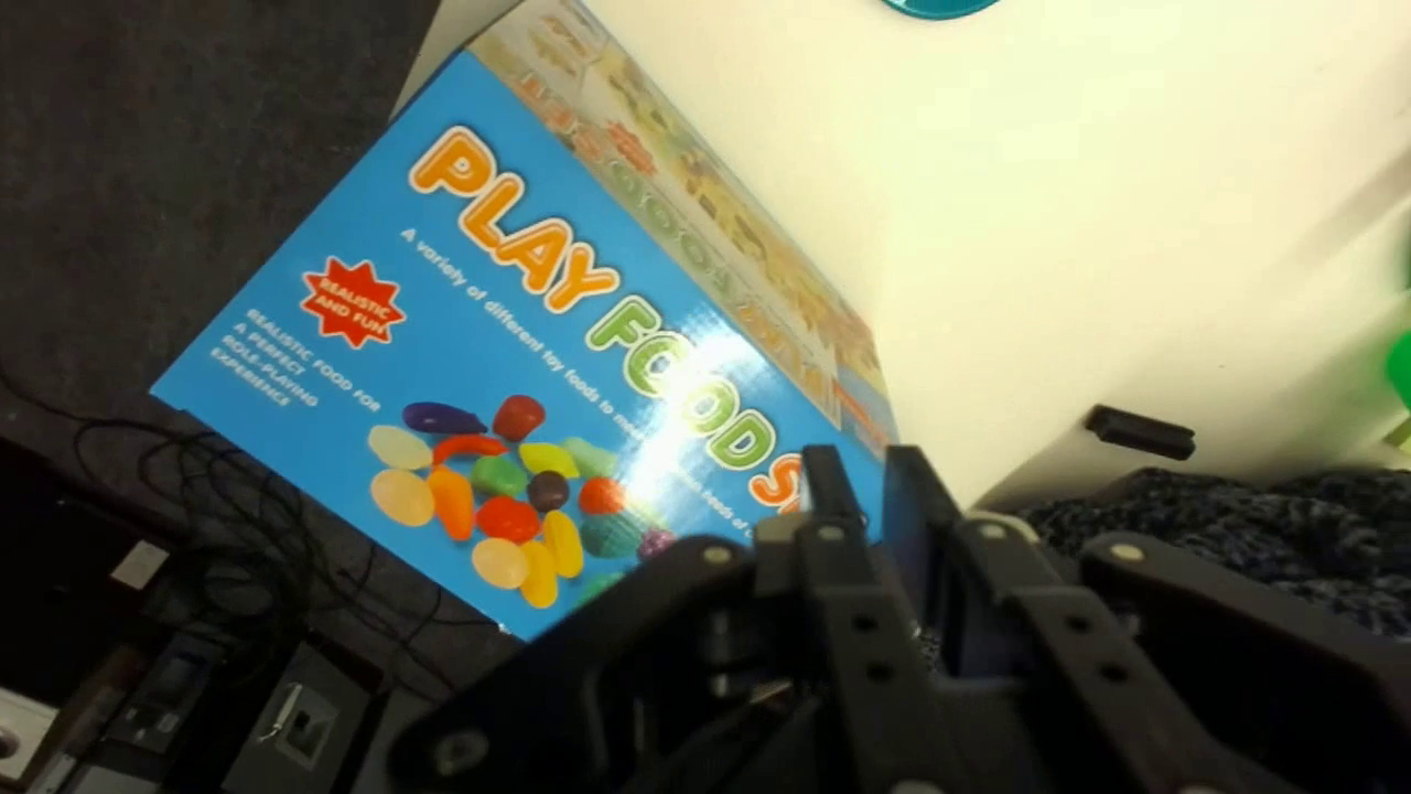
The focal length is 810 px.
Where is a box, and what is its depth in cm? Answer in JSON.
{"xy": [541, 279], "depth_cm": 30.1}
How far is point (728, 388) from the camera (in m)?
0.330
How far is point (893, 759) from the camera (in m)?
0.073
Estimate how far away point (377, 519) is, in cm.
34.2
